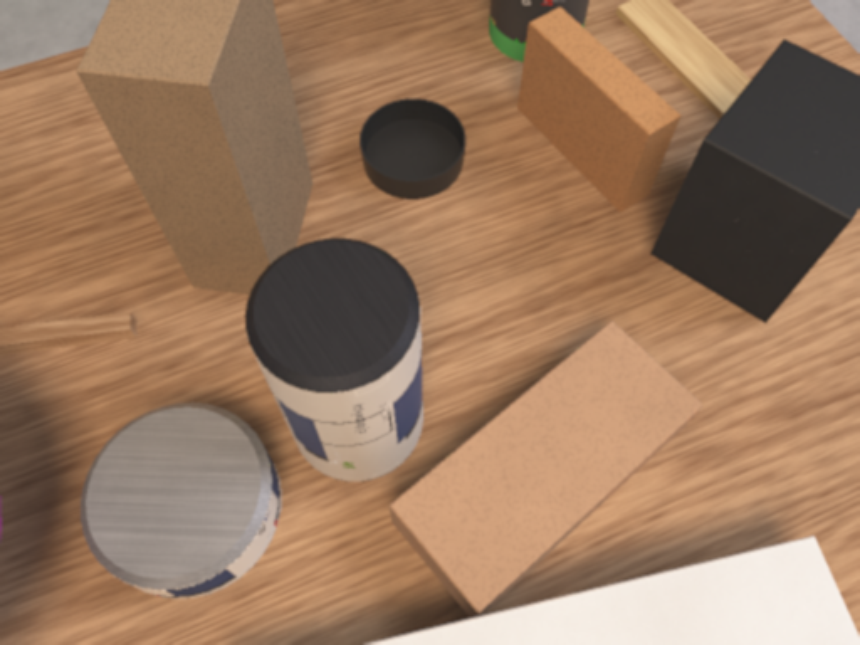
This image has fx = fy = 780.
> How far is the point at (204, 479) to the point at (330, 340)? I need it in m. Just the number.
0.112
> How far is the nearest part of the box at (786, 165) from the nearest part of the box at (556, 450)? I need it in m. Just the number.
0.068
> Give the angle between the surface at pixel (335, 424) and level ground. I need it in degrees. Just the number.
90
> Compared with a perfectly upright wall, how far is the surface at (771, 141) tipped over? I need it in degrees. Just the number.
90
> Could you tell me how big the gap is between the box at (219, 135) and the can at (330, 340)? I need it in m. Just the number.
0.051
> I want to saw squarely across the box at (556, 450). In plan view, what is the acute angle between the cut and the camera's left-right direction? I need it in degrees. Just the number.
50
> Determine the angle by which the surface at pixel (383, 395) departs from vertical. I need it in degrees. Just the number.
0
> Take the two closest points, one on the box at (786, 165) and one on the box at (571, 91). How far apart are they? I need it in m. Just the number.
0.022
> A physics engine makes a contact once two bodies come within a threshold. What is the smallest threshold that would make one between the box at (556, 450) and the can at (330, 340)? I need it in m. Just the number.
0.019
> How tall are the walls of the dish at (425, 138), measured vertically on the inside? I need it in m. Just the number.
0.016
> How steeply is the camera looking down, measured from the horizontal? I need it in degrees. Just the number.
62
